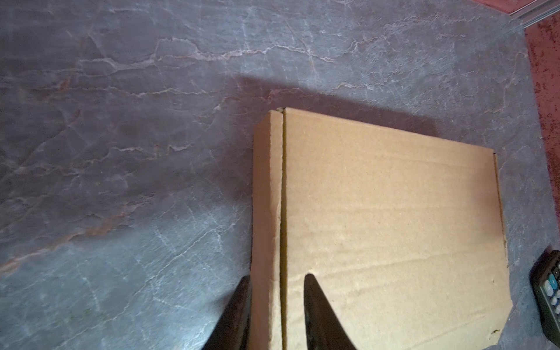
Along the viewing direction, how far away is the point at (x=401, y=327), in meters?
Roughly 0.149 meters

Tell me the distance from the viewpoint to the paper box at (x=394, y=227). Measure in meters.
Roughly 0.156 meters

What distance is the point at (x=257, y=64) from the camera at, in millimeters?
Roughly 180 millimeters

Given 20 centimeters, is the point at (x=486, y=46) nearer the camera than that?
Nope

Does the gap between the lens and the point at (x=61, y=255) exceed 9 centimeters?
Yep

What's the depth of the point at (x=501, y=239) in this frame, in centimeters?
Roughly 22.1 centimeters

